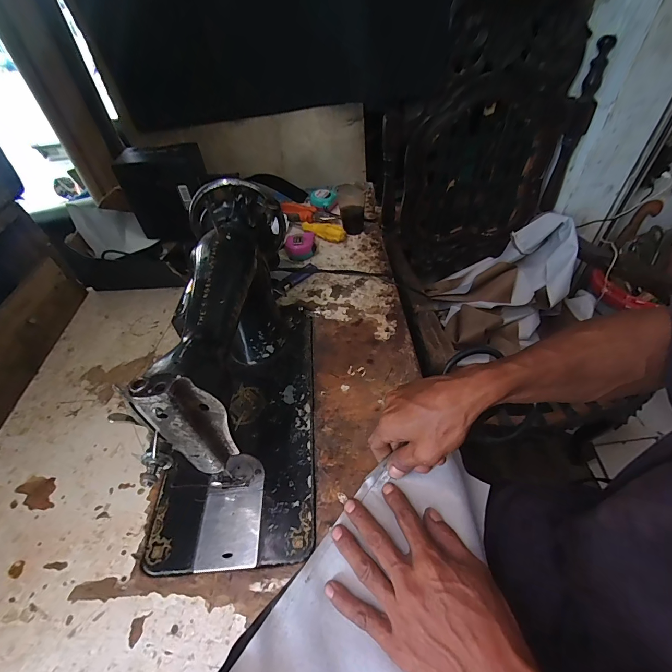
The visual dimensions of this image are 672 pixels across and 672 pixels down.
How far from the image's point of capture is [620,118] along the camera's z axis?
76.6 cm

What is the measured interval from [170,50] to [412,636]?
1.108m

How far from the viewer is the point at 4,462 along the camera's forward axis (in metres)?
0.426

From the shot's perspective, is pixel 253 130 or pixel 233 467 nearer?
pixel 233 467

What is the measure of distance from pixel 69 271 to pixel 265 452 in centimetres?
67.7

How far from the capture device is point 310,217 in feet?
2.422

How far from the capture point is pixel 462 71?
29.08 inches

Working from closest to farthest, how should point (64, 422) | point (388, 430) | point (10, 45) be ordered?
point (388, 430) → point (64, 422) → point (10, 45)

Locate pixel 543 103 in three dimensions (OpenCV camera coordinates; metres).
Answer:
(0.483, -0.541, 0.790)

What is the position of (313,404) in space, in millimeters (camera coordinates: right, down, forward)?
(-30, 91, 453)

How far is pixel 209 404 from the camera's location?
280 millimetres

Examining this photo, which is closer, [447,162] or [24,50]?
[24,50]

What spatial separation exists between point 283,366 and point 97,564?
0.959ft

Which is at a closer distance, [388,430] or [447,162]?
[388,430]

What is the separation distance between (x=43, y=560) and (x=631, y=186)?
1402 millimetres

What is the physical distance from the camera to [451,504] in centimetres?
34.8

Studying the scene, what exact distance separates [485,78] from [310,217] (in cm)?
48.2

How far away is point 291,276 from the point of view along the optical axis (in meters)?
0.611

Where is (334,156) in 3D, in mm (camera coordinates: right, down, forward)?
(-5, -469, 886)

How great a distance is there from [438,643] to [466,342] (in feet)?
2.284

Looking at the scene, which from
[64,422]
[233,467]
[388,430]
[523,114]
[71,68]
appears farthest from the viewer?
[523,114]

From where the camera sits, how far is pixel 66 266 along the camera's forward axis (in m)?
0.746

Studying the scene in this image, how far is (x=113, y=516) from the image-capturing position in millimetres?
374
